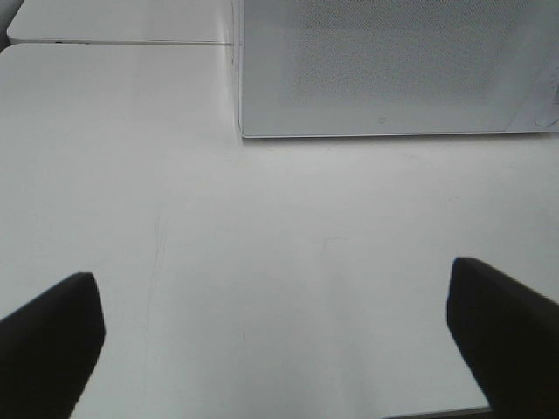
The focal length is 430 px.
- Give the lateral move that would center the gripper on the microwave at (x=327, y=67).
- 6.0 centimeters to the right.
- Quick check: fingertips to the microwave, along the approach axis, how far?
- 39.0 centimeters.
- Operator here: in the gripper camera, should I jog up or down to aim at the microwave?
- Up.
